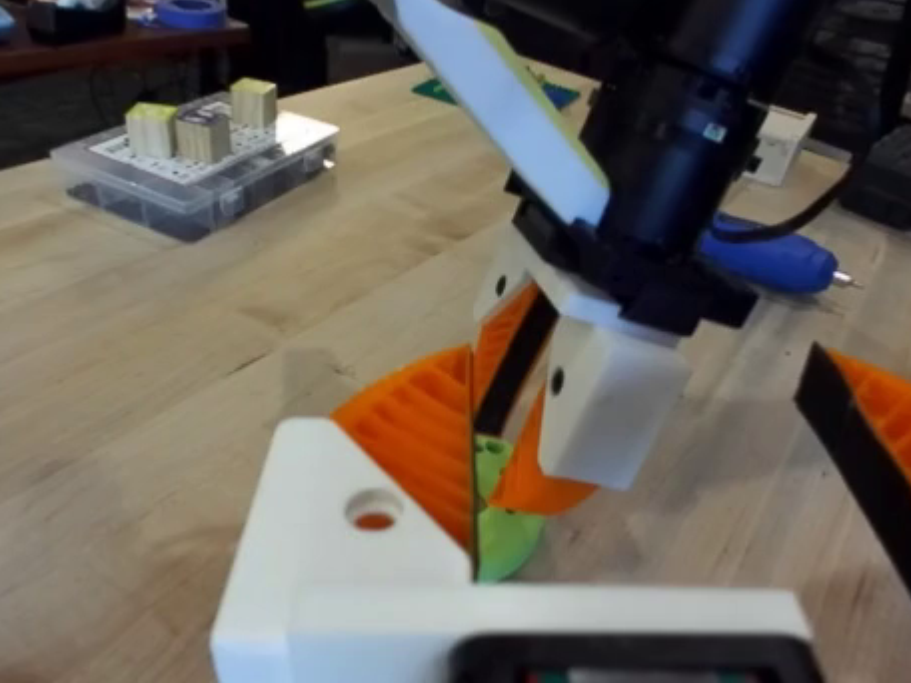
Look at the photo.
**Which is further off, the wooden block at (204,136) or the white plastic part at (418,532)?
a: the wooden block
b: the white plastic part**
a

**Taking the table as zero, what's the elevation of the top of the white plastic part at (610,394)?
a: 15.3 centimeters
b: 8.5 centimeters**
a

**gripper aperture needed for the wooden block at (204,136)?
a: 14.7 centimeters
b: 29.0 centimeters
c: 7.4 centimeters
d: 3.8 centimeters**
d

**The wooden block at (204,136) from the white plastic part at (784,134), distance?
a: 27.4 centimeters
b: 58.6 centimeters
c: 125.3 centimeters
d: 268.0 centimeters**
b

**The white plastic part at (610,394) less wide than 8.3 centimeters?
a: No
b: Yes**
b

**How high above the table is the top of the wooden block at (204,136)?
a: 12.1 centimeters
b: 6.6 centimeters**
b

